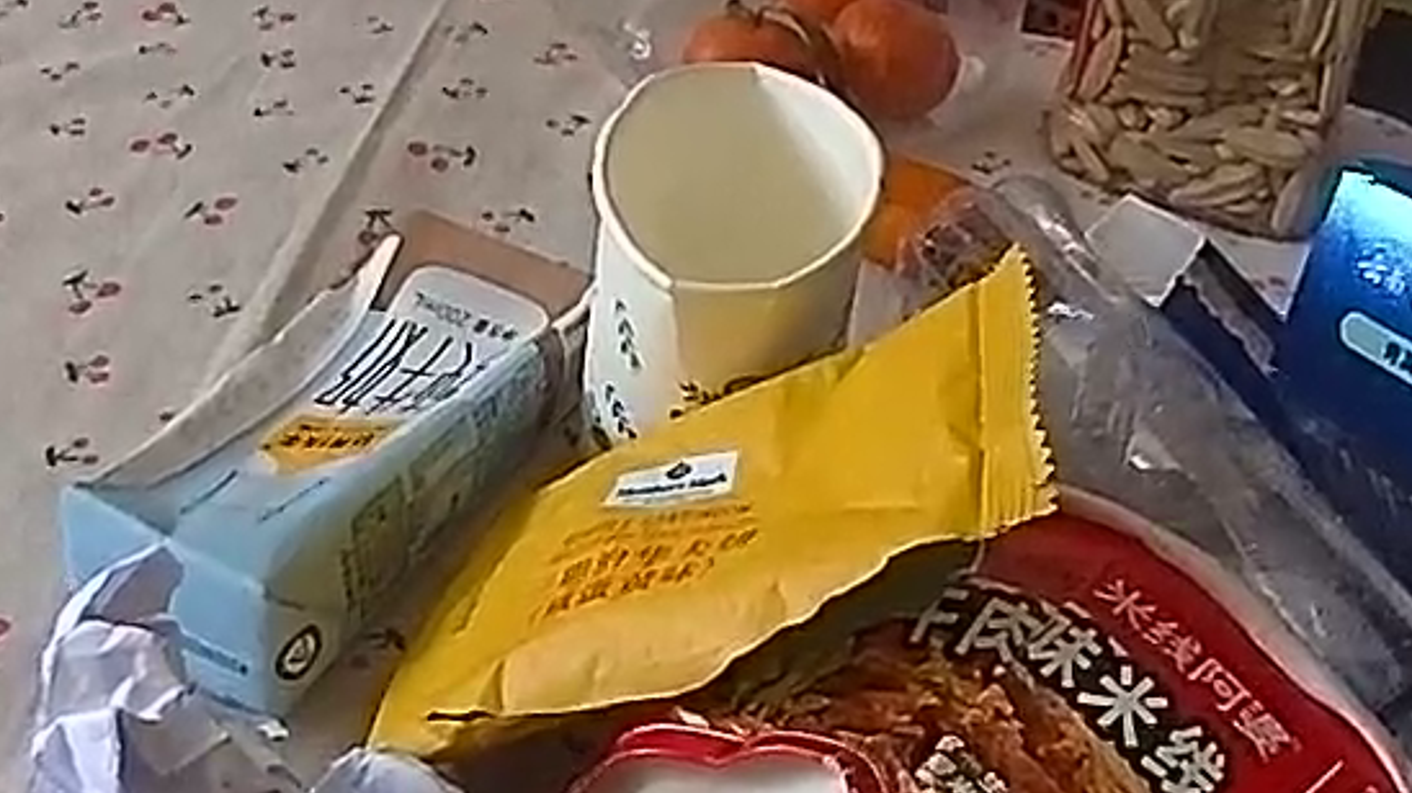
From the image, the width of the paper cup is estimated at 46 millimeters.
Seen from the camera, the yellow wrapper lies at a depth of 244 millimeters.
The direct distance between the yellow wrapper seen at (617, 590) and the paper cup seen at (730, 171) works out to 95 millimeters.
